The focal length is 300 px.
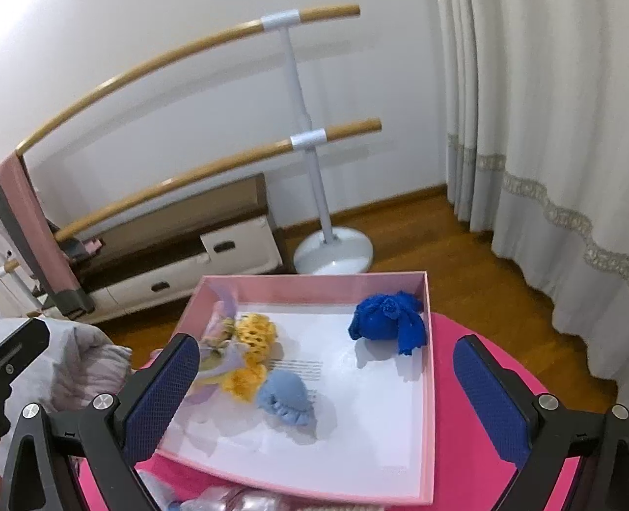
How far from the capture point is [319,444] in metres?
0.270

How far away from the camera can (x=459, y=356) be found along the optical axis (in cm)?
10.3

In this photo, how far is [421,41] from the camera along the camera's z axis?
131.7 cm

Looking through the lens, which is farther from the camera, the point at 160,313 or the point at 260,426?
the point at 160,313

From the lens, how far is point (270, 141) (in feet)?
4.999

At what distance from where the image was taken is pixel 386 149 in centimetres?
173.5

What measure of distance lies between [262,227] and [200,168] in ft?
1.282

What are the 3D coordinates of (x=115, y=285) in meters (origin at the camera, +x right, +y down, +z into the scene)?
(-1.063, 0.166, 1.354)

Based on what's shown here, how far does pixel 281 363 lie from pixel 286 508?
18.2 cm

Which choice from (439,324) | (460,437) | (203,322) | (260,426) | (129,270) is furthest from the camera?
(129,270)

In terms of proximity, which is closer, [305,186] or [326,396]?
[326,396]

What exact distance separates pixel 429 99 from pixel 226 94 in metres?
1.173

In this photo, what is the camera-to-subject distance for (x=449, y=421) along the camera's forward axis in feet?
0.843

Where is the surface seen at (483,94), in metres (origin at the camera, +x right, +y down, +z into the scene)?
(0.747, -0.711, 1.048)

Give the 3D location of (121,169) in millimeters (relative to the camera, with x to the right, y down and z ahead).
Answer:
(-1079, -471, 1388)

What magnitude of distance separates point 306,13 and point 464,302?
1.420m

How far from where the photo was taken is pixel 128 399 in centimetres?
6.8

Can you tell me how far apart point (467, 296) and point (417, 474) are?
48.84 inches

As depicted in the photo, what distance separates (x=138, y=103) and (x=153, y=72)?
7.04 inches

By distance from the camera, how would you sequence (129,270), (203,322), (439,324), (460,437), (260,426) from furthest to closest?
(129,270) > (203,322) > (439,324) > (260,426) > (460,437)

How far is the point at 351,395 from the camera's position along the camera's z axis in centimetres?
30.6

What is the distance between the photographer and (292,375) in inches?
11.60

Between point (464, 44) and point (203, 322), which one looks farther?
point (464, 44)
